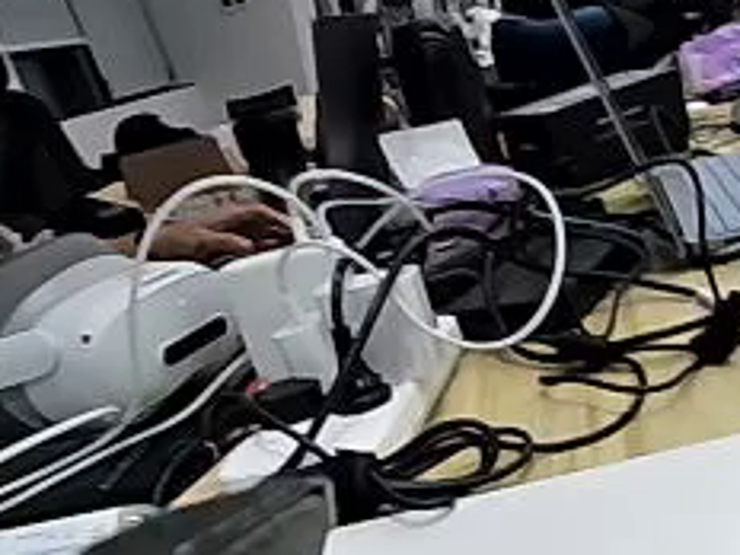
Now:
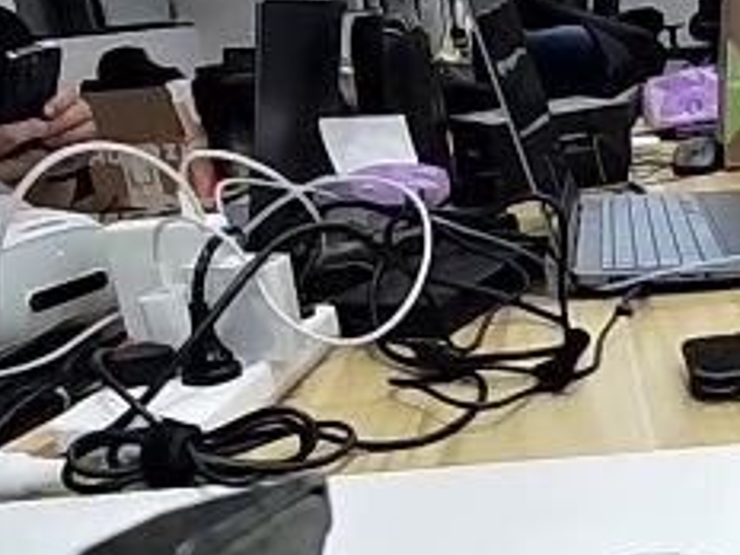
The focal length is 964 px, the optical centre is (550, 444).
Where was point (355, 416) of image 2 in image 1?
[521, 420]
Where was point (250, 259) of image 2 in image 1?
[383, 275]
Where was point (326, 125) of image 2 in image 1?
[387, 142]
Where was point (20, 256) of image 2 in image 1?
[149, 310]
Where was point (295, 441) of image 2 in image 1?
[473, 454]
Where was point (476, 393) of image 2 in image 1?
[635, 378]
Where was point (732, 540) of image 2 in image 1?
out of view
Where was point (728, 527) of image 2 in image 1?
out of view
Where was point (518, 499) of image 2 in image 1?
out of view
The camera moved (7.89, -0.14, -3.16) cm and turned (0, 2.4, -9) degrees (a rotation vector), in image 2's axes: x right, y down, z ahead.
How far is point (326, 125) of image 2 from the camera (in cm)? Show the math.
Match in image 1: (387, 142)
Lens distortion: small
With the camera's turn undone = (387, 142) rotated by (0, -2.4, 9) degrees = (395, 115)
Shift in x = 395 - 326 = 69 px
Pixels from centre = 395 - 550 = -155 px
Depth = (focal length × move right - pixels from centre × move ahead) / shift = (964 × 7.89 - (-155) × (-3.16)) / 69 = (7605.96 - 489.8) / 69 = 7116.16 / 69 = 103.1 cm
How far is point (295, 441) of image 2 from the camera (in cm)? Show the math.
Match in image 1: (473, 454)
Lens distortion: small
With the camera's turn undone = (473, 454) rotated by (0, -2.4, 9) degrees = (432, 439)
Shift in x = 432 - 295 = 137 px
Pixels from centre = 432 - 550 = -118 px
Depth = (focal length × move right - pixels from centre × move ahead) / shift = (964 × 7.89 - (-118) × (-3.16)) / 137 = (7605.96 - 372.88) / 137 = 7233.08 / 137 = 52.8 cm
